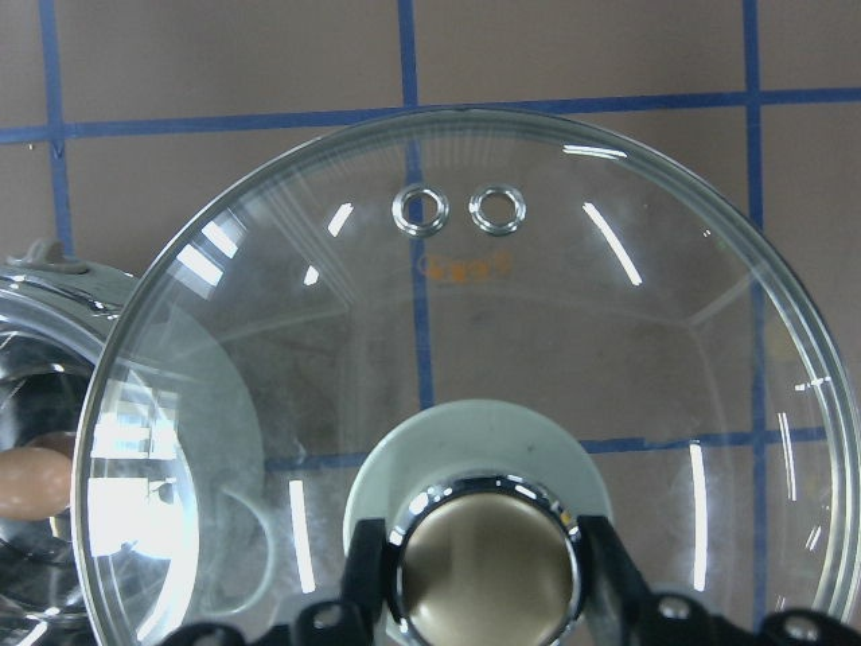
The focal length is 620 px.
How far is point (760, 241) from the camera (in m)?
0.192
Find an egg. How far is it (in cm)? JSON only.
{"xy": [34, 471], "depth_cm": 34.7}
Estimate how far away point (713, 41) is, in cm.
42.2
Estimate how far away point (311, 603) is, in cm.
11.3
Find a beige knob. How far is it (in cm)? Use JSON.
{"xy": [486, 565], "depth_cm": 13.6}
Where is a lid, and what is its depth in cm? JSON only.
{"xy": [670, 407], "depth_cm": 39.9}
